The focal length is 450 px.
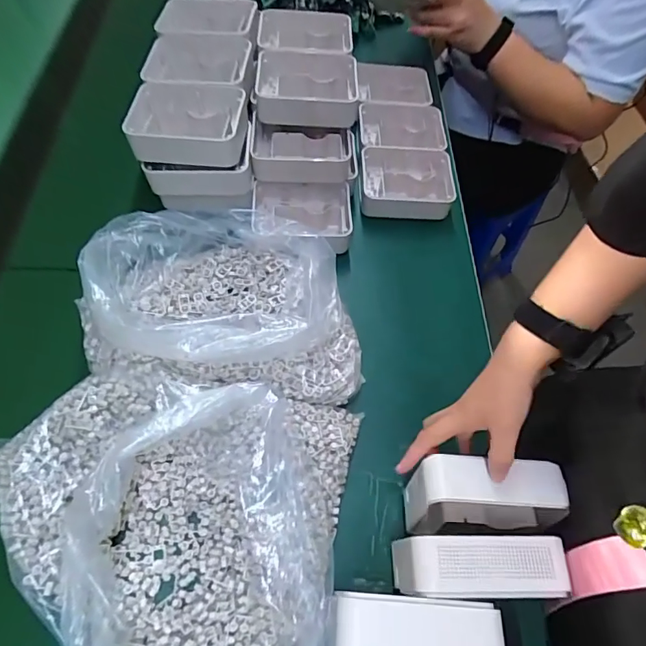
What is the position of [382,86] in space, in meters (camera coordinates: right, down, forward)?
(0.096, -0.380, 0.724)

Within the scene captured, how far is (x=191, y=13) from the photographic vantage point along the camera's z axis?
1.949 ft

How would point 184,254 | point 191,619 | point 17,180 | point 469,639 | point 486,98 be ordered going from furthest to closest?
1. point 17,180
2. point 486,98
3. point 184,254
4. point 191,619
5. point 469,639

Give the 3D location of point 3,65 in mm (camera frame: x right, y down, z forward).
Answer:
(-850, -686, 1200)

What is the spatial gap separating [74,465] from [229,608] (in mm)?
188

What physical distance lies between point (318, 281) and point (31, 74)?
1.285m

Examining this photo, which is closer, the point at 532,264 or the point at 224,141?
the point at 224,141

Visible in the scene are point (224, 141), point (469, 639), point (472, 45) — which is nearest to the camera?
point (469, 639)

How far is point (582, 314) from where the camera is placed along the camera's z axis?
1.153 feet

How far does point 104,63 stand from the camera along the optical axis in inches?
53.81

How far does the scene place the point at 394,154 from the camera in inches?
25.15

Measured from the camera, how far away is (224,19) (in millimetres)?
585

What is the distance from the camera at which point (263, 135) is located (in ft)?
2.001

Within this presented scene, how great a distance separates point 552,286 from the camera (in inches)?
14.06

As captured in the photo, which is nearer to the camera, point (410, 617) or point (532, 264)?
point (410, 617)

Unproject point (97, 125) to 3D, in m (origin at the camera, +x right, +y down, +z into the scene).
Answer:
(-0.755, -0.662, 1.510)

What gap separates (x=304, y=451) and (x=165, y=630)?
18.1cm

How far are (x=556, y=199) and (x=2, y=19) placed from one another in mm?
1444

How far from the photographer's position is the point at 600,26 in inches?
25.16

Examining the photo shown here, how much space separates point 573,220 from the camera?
1215 millimetres

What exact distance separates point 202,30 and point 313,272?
36.5cm

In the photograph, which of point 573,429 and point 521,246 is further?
point 521,246

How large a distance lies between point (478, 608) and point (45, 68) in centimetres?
158.2
